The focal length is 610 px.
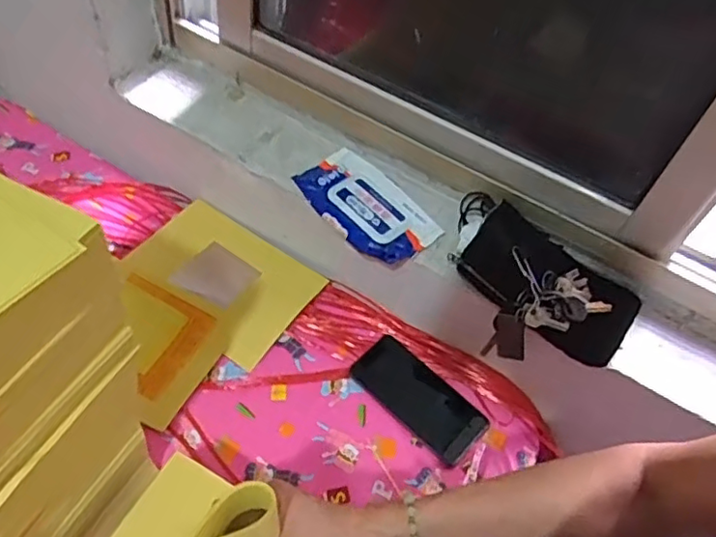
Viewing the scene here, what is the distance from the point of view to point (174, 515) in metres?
0.548

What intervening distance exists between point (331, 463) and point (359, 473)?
0.033m

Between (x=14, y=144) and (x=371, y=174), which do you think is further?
(x=14, y=144)

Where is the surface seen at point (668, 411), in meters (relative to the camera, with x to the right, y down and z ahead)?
(0.321, 0.148, 0.636)

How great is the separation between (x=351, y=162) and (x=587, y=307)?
32.4 cm

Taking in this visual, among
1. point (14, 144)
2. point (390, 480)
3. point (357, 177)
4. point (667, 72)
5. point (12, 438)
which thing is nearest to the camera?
point (12, 438)

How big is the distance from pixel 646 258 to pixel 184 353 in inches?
21.11

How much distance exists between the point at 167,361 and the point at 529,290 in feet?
1.398

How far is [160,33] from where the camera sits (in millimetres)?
848

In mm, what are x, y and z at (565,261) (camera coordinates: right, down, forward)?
(234, -8, 694)

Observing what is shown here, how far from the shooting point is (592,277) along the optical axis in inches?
27.01

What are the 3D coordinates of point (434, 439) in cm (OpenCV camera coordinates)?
(11.0, 24.7, 87.9)

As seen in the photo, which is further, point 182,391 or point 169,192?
point 169,192

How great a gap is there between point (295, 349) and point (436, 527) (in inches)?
13.60

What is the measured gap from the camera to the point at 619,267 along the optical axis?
0.674 metres

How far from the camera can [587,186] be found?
65.6cm

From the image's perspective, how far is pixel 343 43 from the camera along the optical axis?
1.224 meters

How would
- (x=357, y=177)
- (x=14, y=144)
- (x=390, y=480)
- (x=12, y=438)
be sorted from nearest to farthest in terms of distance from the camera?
(x=12, y=438) → (x=390, y=480) → (x=357, y=177) → (x=14, y=144)

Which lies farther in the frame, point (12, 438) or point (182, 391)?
point (182, 391)

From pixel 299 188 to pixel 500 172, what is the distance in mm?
233

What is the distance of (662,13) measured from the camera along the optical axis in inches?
29.37

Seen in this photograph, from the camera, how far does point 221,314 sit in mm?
770

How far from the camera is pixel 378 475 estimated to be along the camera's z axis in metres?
0.677
